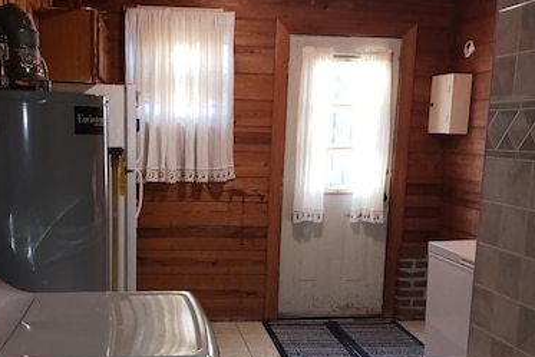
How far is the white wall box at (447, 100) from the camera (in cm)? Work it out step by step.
Edges: (452, 72), (447, 135)
True size ≈ 39.3 cm
Size in pixels = √((452 - 447)² + (135 - 72)²) = 63 px
Focal length ≈ 680 px
Depth = focal length × true size / size in pixels = 680 × 39.3 / 63 = 424.2 cm
